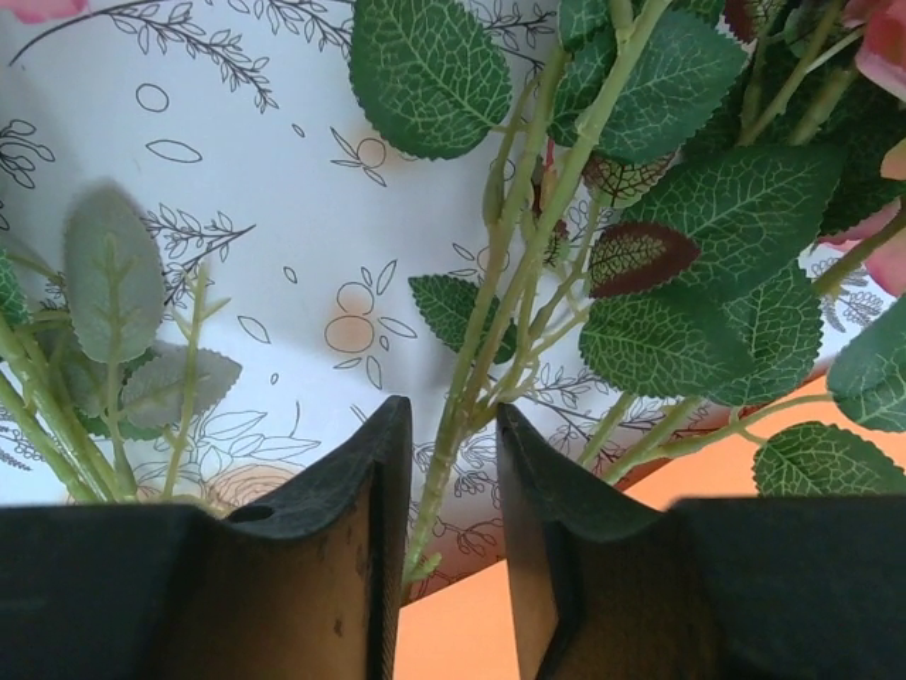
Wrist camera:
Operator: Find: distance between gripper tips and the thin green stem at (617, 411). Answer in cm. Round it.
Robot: about 5 centimeters
